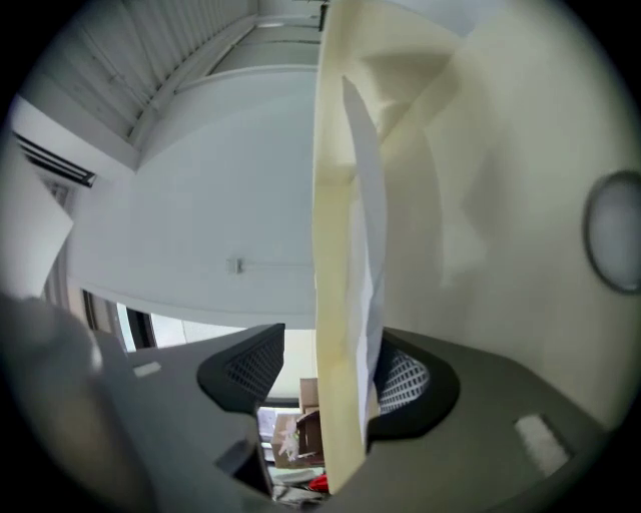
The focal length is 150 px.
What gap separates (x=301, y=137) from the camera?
34.79 inches

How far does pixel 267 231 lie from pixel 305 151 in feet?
1.91

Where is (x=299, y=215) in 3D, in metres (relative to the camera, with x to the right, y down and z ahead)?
(-0.138, -0.211, 0.851)

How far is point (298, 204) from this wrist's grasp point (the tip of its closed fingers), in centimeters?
82.8

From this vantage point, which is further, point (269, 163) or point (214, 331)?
point (214, 331)

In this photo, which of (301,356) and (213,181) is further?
(301,356)

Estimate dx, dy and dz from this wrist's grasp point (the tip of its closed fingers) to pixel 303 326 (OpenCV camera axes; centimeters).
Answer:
(-10.7, 36.9, 70.3)

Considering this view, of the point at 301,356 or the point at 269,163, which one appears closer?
the point at 269,163

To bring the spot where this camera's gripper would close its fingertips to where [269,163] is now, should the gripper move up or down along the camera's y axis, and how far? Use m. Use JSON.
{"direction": "up", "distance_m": 0.613}

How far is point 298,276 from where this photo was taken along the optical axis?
833 mm

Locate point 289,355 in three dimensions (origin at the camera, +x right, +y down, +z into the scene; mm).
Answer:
(-285, 865, 1110)

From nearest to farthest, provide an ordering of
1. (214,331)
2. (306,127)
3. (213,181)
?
(213,181), (306,127), (214,331)

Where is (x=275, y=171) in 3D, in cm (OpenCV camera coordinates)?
(-29.6, -49.9, 84.6)

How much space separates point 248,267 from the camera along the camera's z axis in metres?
0.80

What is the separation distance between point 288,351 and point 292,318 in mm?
557

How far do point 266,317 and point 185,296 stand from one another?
0.55 m

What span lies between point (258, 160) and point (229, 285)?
78.7 cm

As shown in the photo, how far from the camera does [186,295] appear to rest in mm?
729

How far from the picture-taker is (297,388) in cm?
110.3

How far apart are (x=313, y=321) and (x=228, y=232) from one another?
2.332 ft

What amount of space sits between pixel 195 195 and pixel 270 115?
2.607ft

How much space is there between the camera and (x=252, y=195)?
2.693 feet

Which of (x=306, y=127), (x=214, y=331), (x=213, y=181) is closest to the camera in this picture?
(x=213, y=181)

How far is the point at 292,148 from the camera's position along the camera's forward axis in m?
0.87

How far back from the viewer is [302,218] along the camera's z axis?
2.796 ft

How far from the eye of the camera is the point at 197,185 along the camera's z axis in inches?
30.38
